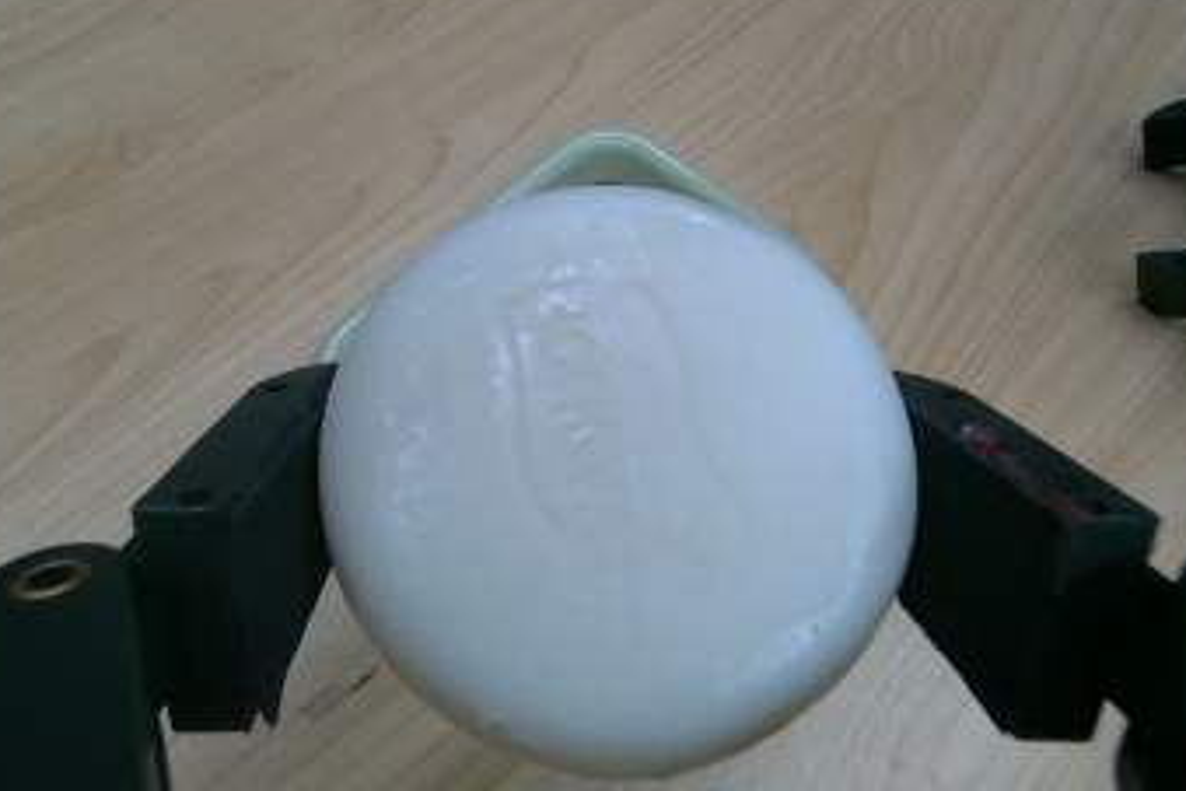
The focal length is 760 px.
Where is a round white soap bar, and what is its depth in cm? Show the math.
Pixel: (620, 467)
Opposite edges: (448, 239), (783, 722)
Apparent size = √((783 - 448)² + (722 - 239)²) = 588 px
Physical size ≈ 5.9 cm
Depth = focal length × physical size / apparent size = 760 × 5.9 / 588 = 7.6 cm
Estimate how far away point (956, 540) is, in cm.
7.8
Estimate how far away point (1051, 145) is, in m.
0.28
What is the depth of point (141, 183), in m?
0.23
